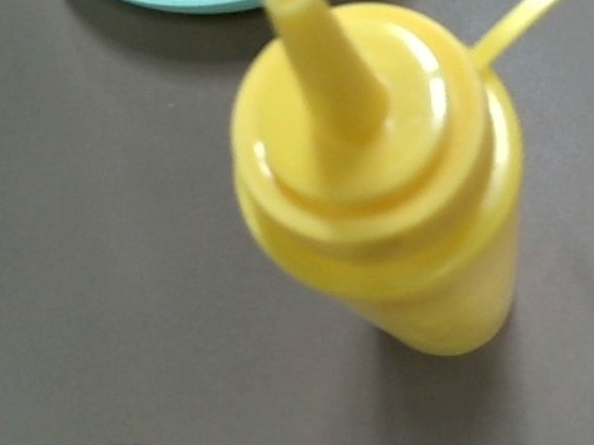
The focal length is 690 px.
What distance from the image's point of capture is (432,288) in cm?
10.7

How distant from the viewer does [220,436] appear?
0.802ft

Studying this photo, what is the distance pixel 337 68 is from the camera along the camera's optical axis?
0.08 metres

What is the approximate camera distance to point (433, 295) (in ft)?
0.37

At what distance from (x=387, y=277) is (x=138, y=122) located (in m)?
0.21

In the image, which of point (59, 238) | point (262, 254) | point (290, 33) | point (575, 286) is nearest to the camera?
point (290, 33)

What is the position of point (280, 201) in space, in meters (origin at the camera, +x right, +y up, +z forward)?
(-0.002, 0.003, 0.101)

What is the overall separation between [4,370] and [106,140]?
96mm

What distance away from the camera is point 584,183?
0.23 meters

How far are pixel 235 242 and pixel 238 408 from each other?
0.06 meters

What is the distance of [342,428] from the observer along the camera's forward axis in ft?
0.76

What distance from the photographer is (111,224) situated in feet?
0.93

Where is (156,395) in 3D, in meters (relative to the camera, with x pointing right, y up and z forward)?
(-0.049, -0.062, 0.256)

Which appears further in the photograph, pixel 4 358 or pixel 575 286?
pixel 4 358

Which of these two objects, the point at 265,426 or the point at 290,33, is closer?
the point at 290,33

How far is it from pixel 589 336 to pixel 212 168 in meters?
0.15

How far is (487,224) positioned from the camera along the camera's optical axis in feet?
0.33

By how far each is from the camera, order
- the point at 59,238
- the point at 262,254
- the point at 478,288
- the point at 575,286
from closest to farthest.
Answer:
the point at 478,288 → the point at 575,286 → the point at 262,254 → the point at 59,238

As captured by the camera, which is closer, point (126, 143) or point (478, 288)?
point (478, 288)

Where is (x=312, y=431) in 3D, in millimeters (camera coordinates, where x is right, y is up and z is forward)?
(6, -71, 236)

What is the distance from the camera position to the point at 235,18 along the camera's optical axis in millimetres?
296

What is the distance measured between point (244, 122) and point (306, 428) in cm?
15.5
